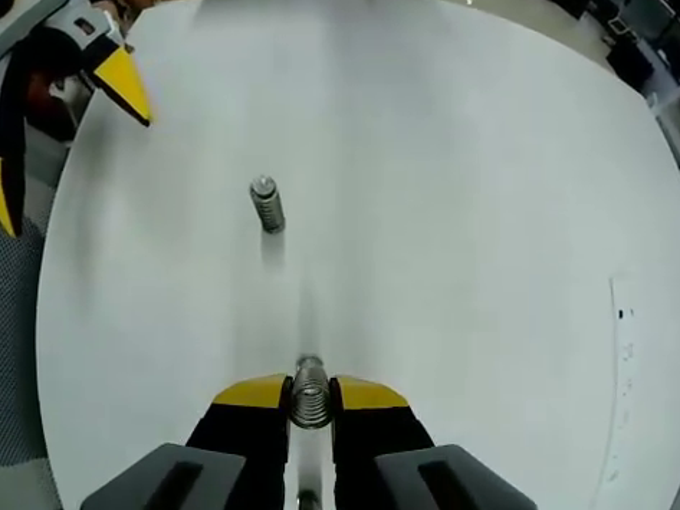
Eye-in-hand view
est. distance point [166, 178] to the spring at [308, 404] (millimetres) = 203
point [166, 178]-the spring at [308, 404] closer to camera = spring at [308, 404]
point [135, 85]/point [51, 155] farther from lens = point [51, 155]
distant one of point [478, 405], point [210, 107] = point [210, 107]
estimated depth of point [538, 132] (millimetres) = 275
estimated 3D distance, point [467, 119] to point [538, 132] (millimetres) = 104
